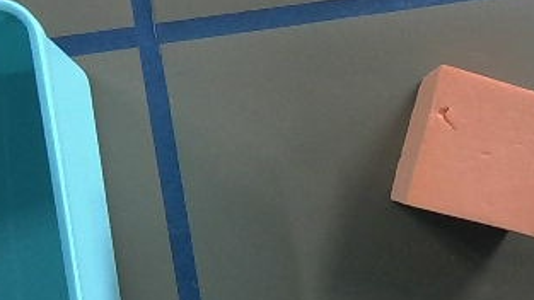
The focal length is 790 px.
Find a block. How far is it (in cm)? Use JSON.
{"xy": [485, 142], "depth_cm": 33.4}
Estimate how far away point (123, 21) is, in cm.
37.3
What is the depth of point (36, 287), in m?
0.364
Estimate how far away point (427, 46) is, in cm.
39.0
